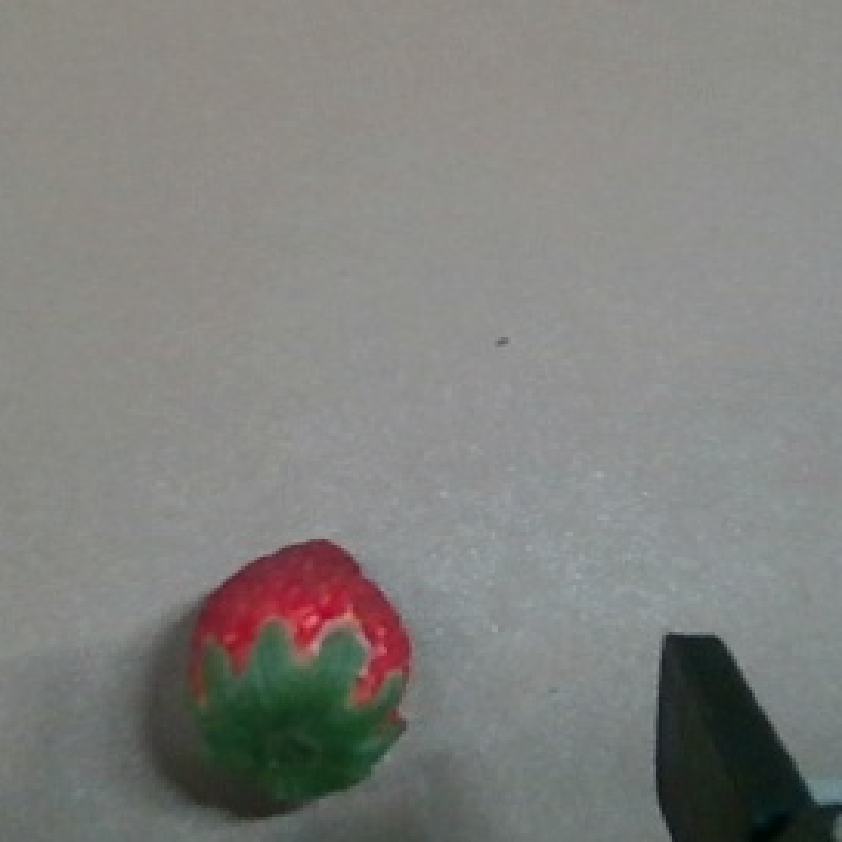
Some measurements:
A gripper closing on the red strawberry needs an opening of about 0.029 m.
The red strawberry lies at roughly 0.151 m from the camera.
